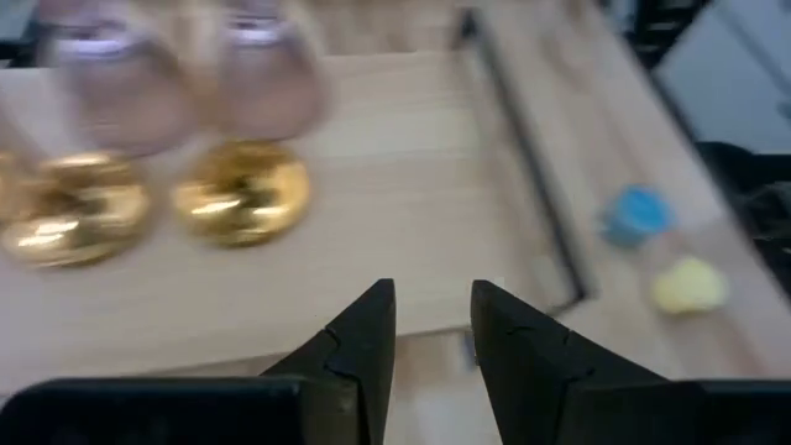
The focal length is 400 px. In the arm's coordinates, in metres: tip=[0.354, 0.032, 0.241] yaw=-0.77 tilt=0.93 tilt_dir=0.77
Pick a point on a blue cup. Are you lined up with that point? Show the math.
Blue cup: pixel (638, 216)
Where the gripper would land if lowered vertically: (402, 419)
Error right in the image ≈ 0.218 m
Error up in the image ≈ 0.165 m
Image right, in the arm's axes = (cos(yaw), sin(yaw)) = (cos(-0.77), sin(-0.77)) = (0.718, -0.696)
Image up, in the arm's axes = (-sin(yaw), cos(yaw)) = (0.696, 0.718)
Move = error right × image right + error up × image up = 0.218 × (0.718, -0.696) + 0.165 × (0.696, 0.718) = (0.271, -0.033) m
Goal = tip + move = (0.354, 0.032) + (0.271, -0.033) = (0.625, -0.001) m
Distance to move = √(0.271² + (-0.033)²) = 0.273 m
Lined up (within 0.02 m)? 0.273 ≥ 0.02, so no
